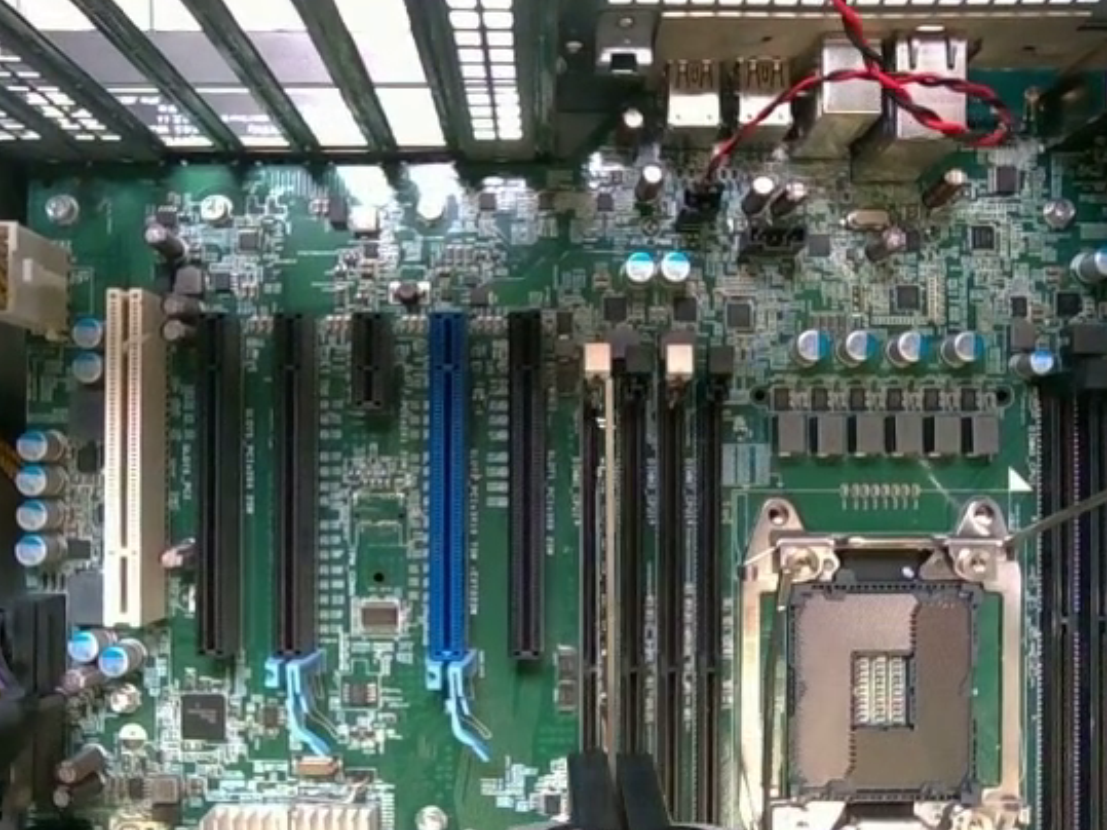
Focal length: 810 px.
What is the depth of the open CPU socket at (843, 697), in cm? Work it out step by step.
True size ≈ 7.7 cm
Edges: (740, 697), (1021, 697)
Size in the image = 1021 - 740 = 281 px
Distance = focal length × true size / size in the image = 810 × 7.7 / 281 = 22.2 cm
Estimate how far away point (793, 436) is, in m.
0.213
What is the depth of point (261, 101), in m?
0.186
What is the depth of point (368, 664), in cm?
21.8
